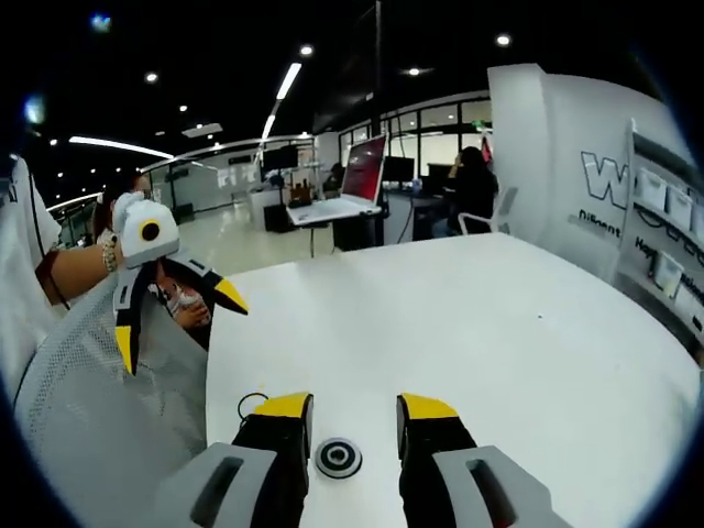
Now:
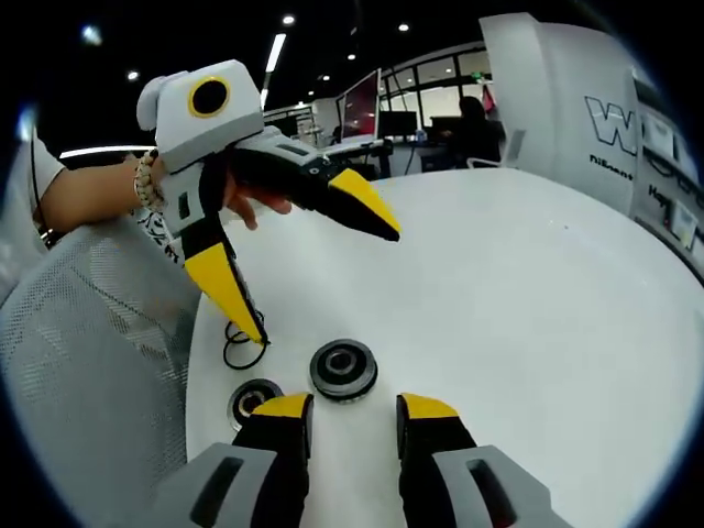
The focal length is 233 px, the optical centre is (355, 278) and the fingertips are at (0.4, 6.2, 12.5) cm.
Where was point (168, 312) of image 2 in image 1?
[179, 370]
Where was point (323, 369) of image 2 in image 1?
[326, 458]
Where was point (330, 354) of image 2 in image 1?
[330, 449]
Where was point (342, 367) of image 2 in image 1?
[338, 460]
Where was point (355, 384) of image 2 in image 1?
[347, 470]
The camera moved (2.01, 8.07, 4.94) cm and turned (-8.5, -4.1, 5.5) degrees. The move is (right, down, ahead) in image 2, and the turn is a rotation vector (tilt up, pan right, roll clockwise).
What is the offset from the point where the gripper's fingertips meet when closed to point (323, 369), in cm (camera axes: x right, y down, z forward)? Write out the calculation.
Same point in image 1: (326, 458)
Lens distortion: too large to triangulate
Depth by eye ≈ 13.5 cm
Right of the camera ≈ -1.9 cm
Down from the camera ≈ 5.5 cm
Offset = (right, down, depth) - fingertips = (-1.9, 5.5, 13.5) - (0.4, 6.2, 12.5) = (-2.3, -0.7, 1.0) cm
Would the fingertips close on that exact spot? maybe
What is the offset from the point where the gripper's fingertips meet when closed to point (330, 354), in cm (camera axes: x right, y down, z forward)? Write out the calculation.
Same point in image 1: (330, 449)
Lens distortion: too large to triangulate
Depth by eye ≈ 14.3 cm
Right of the camera ≈ -1.6 cm
Down from the camera ≈ 4.8 cm
Offset = (right, down, depth) - fingertips = (-1.6, 4.8, 14.3) - (0.4, 6.2, 12.5) = (-2.0, -1.4, 1.8) cm
Would the fingertips close on that exact spot? no
